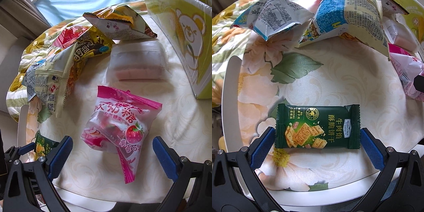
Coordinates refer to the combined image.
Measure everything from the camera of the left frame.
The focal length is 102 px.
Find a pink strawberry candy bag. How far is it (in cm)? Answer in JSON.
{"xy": [120, 127], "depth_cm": 10.0}
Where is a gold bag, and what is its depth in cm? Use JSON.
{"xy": [116, 25], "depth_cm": 12.0}
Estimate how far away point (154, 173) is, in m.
0.106
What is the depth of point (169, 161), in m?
0.070
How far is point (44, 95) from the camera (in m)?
0.128
